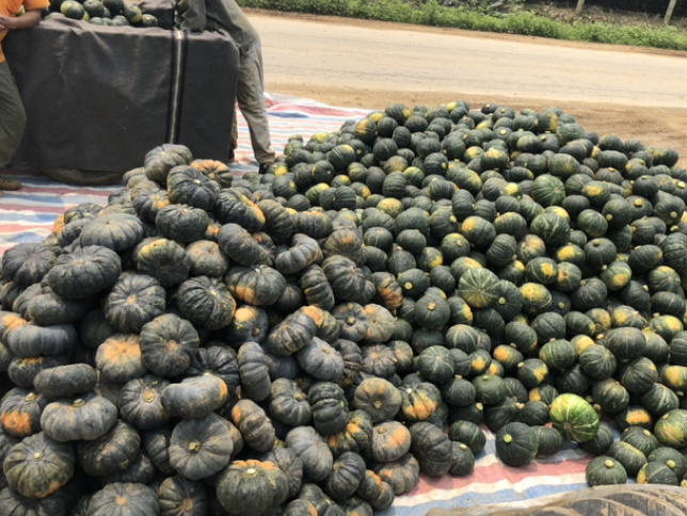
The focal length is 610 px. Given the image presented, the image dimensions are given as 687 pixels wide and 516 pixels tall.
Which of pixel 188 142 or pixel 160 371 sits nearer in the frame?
pixel 160 371

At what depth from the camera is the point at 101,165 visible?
7.36 m

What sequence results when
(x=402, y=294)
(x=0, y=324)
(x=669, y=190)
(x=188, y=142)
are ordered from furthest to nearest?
(x=188, y=142)
(x=669, y=190)
(x=402, y=294)
(x=0, y=324)

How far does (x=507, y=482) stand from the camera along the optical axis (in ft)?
14.2

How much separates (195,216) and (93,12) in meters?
4.94

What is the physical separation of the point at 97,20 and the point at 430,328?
216 inches

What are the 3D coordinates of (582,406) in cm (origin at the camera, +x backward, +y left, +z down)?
(-456, -175, 109)

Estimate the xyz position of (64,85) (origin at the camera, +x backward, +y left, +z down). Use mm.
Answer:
(-6897, 3214, -1985)

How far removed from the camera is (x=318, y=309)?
417 centimetres

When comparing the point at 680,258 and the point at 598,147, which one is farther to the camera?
the point at 598,147

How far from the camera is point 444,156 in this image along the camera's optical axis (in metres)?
6.17

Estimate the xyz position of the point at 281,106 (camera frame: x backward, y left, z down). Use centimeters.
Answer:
(-1030, 106, -257)

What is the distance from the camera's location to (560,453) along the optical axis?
4663 mm

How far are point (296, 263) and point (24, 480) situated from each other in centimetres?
209

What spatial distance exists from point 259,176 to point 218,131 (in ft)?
4.43

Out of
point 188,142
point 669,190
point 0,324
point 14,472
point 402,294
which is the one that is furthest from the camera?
point 188,142

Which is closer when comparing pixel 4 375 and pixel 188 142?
pixel 4 375

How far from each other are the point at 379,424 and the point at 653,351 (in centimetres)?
228

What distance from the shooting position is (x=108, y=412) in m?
3.28

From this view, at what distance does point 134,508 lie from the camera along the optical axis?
10.1 ft

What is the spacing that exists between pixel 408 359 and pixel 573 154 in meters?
2.89

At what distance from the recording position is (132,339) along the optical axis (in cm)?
354

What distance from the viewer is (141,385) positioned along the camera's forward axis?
339 centimetres
